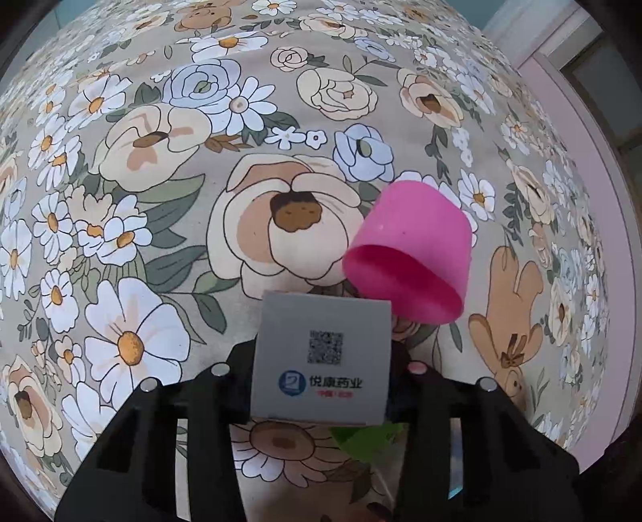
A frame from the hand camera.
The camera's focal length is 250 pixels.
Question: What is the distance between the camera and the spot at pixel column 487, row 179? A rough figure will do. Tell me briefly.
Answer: From the lens, the spot at pixel column 487, row 179 is about 0.18 metres away.

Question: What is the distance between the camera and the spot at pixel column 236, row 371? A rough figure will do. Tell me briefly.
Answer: From the lens, the spot at pixel column 236, row 371 is about 0.08 metres away.

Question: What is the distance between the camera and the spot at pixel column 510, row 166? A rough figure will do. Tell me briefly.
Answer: From the lens, the spot at pixel column 510, row 166 is about 0.20 metres away.

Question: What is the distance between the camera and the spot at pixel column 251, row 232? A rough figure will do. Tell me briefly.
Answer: From the lens, the spot at pixel column 251, row 232 is about 0.12 metres away.

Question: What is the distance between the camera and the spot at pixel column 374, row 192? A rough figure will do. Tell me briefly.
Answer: From the lens, the spot at pixel column 374, row 192 is about 0.15 metres away.

